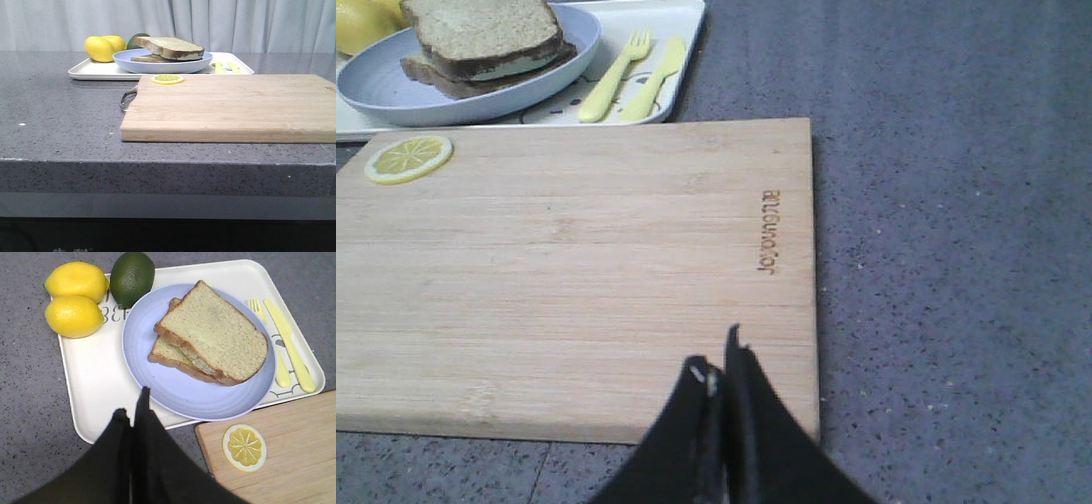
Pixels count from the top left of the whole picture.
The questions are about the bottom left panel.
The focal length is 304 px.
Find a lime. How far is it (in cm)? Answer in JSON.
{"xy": [131, 277], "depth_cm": 43.5}
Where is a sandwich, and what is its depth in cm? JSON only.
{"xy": [209, 340], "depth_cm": 40.3}
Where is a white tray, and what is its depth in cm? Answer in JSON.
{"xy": [93, 381], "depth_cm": 41.8}
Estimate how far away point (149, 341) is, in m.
0.457
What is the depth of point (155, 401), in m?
0.417
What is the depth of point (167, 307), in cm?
48.6
